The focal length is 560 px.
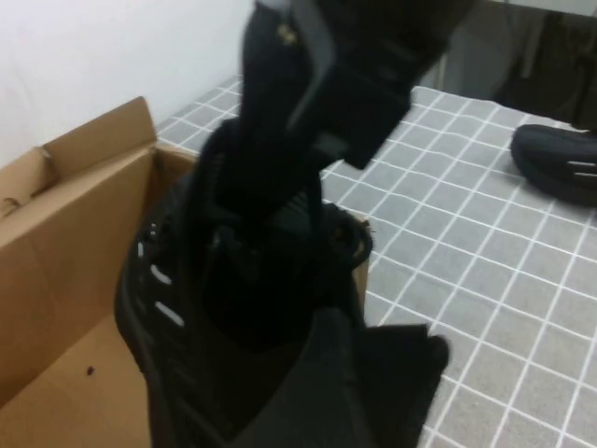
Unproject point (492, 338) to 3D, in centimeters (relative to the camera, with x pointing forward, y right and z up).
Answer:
(47.7, 16.5, -8.5)

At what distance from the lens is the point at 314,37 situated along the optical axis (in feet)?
0.503

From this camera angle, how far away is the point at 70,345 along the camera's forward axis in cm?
46.5

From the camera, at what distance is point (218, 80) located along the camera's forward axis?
0.826 metres

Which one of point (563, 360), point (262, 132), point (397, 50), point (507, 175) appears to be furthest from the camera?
point (507, 175)

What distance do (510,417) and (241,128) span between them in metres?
0.340

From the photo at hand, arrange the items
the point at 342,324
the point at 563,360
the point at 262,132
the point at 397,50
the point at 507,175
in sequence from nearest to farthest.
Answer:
1. the point at 342,324
2. the point at 397,50
3. the point at 262,132
4. the point at 563,360
5. the point at 507,175

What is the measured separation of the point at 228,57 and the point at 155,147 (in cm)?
40.5

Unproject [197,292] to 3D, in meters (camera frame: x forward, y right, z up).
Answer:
(0.213, -0.037, -0.021)

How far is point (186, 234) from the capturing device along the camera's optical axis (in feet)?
0.699

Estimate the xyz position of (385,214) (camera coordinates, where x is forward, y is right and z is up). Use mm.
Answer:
(607, 97, 24)

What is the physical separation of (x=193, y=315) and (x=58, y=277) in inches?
10.31

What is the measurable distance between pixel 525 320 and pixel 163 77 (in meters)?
0.521

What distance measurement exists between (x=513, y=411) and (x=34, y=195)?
489 mm

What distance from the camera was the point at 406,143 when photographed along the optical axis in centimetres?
71.0

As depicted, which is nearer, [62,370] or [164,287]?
[164,287]

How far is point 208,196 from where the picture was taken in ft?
0.689

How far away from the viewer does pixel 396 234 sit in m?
0.581

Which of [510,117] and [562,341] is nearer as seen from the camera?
[562,341]

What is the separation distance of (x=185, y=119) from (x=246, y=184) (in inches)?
23.68

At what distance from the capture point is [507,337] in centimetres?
47.7

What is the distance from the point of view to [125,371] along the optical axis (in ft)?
1.468
